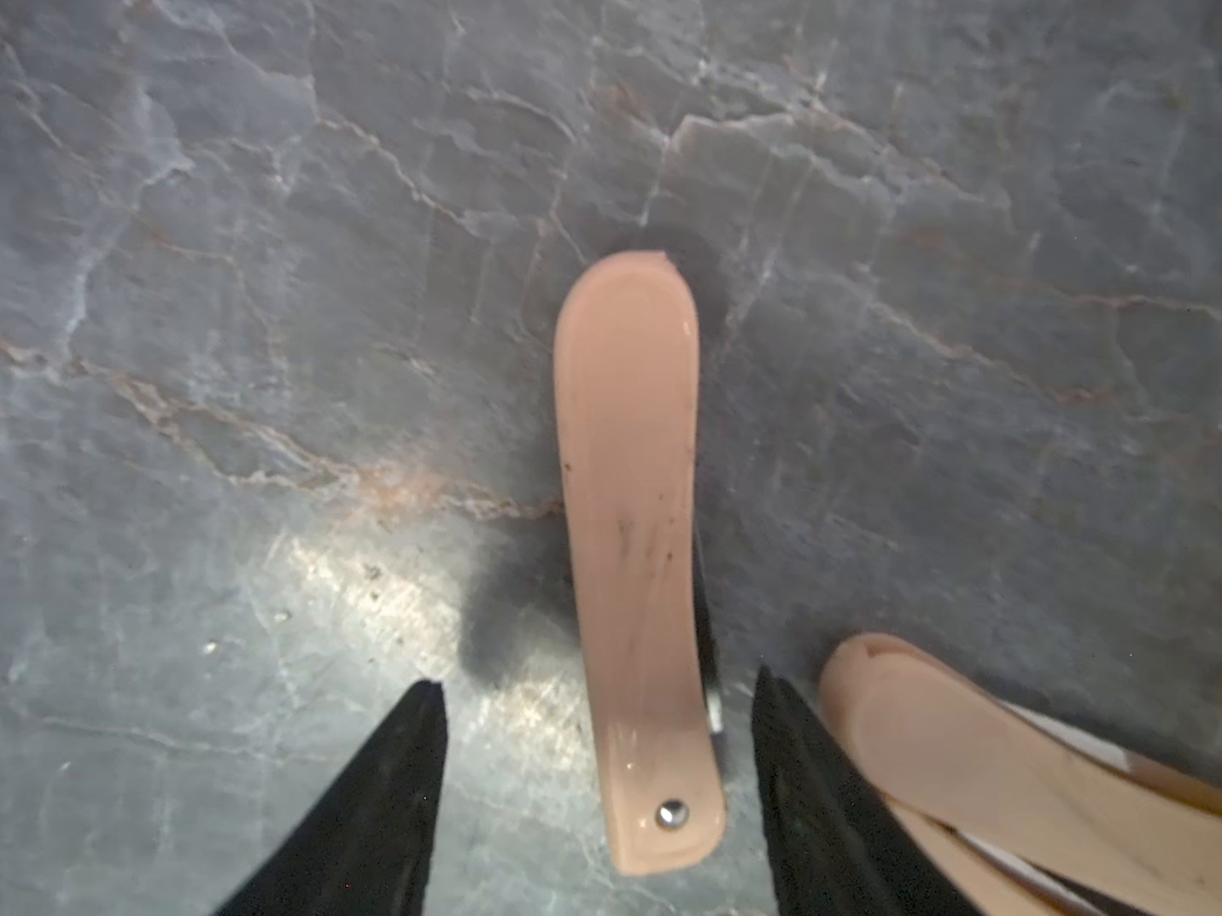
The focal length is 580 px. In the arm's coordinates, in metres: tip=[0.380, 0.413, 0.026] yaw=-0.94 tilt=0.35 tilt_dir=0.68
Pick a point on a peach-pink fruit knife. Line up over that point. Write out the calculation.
Peach-pink fruit knife: at (634, 529)
Going straight down, the gripper lands at: (593, 720)
Error right in the image: about 0.007 m
Error up in the image: about 0.032 m
Image right, in the arm's axes = (cos(yaw), sin(yaw)) = (cos(-0.94), sin(-0.94)) = (0.590, -0.808)
Image up, in the arm's axes = (-sin(yaw), cos(yaw)) = (0.808, 0.590)
Move = error right * image right + error up * image up = 0.007 * (0.590, -0.808) + 0.032 * (0.808, 0.590) = (0.030, 0.013) m
Target = tip + move = (0.380, 0.413) + (0.030, 0.013) = (0.410, 0.426) m
Distance to move = sqrt(0.030^2 + 0.013^2) = 0.033 m
Lined up before moving (within 0.02 m)? 0.033 >= 0.02, so no
